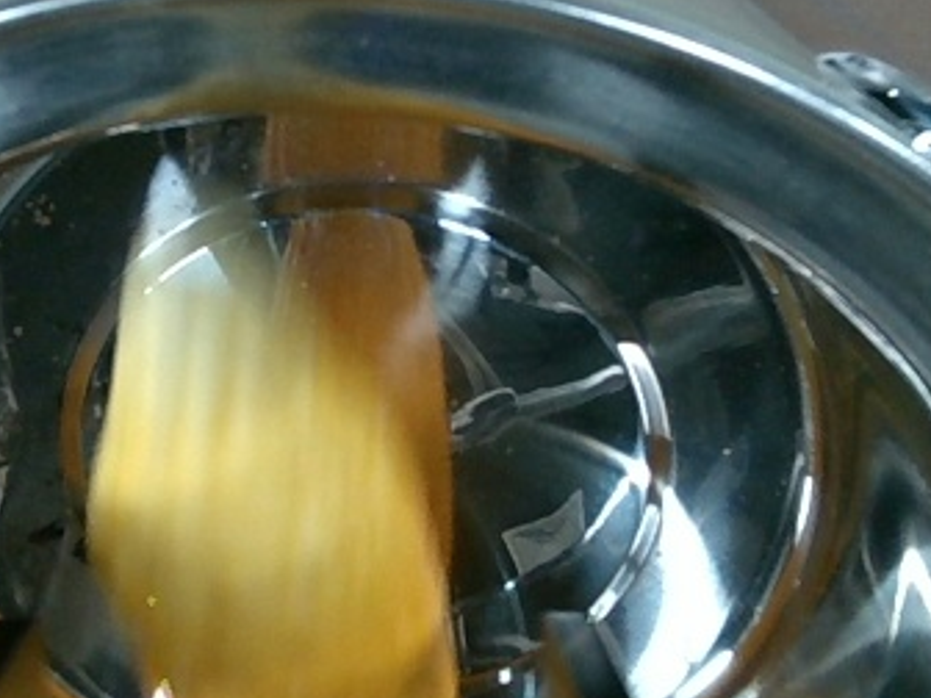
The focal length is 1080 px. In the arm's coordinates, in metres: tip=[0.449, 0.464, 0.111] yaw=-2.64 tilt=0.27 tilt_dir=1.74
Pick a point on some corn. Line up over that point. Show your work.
Corn: at (281, 530)
Going straight down, the gripper lands at: (299, 646)
Error right in the image ≈ -0.001 m
Error up in the image ≈ 0.023 m
Image right, in the arm's axes = (cos(yaw), sin(yaw)) = (cos(-2.64), sin(-2.64)) = (-0.877, -0.481)
Image up, in the arm's axes = (-sin(yaw), cos(yaw)) = (0.481, -0.877)
Move = error right × image right + error up × image up = -0.001 × (-0.877, -0.481) + 0.023 × (0.481, -0.877) = (0.012, -0.020) m
Goal = tip + move = (0.449, 0.464) + (0.012, -0.020) = (0.461, 0.444) m
Length of the move = √(0.012² + (-0.020)²) = 0.023 m
Lined up before the move (within 0.02 m)? 0.023 ≥ 0.02, so no
